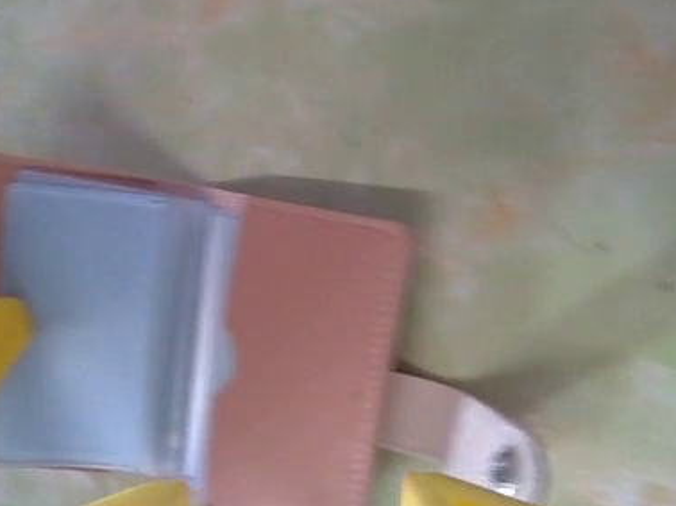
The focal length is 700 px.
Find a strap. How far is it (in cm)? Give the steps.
Location: (464, 433)
Edges: (384, 405), (550, 468)
Span in the image = sqrt((550 - 384)**2 + (468 - 405)**2) = 178 px
Real span ~ 4.6 cm
Distance = focal length * real span / span in the image = 700 * 4.6 / 178 = 18.1 cm
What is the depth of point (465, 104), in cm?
18.9
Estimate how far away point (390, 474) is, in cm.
20.0
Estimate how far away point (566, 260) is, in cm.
17.4
